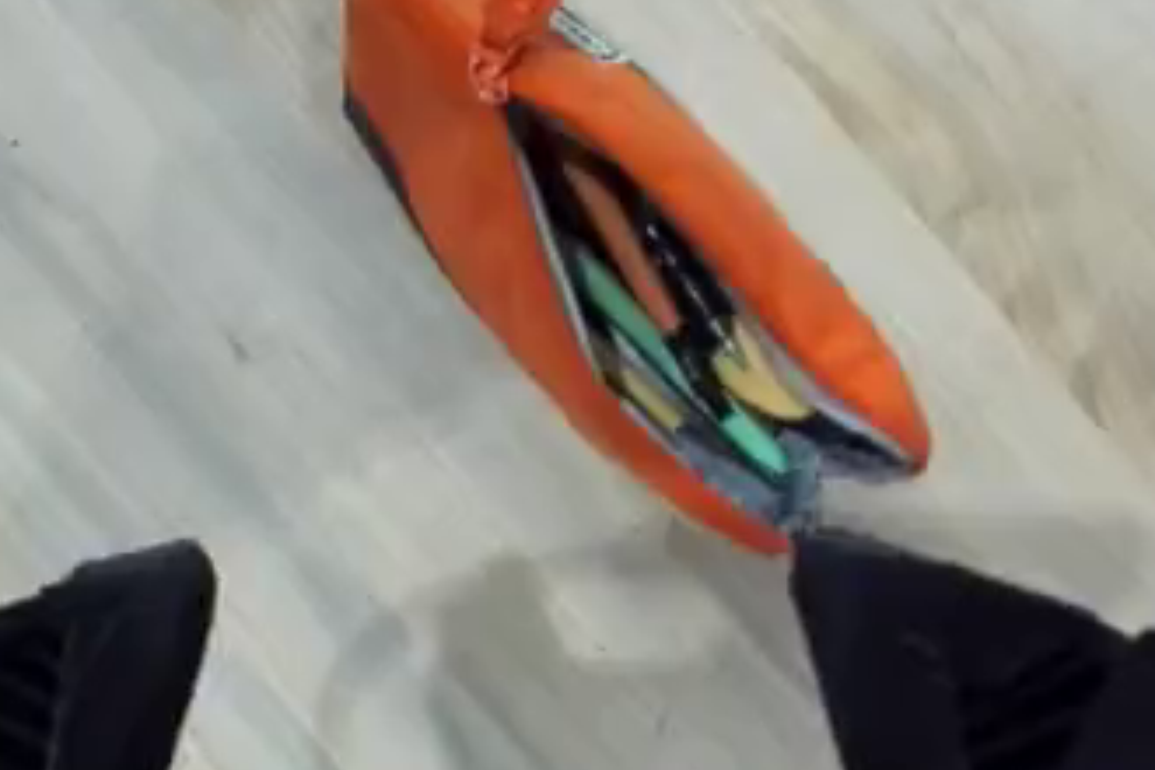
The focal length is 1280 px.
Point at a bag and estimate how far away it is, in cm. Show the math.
Location: (624, 257)
Endpoints: (498, 334), (716, 146)
Size in the image = sqrt((716 - 498)^2 + (334 - 146)^2) = 288 px
Real size ≈ 8.8 cm
Distance = focal length * real size / size in the image = 1280 * 8.8 / 288 = 39.1 cm
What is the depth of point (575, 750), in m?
0.456
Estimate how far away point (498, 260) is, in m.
0.391
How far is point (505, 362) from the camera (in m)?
0.454
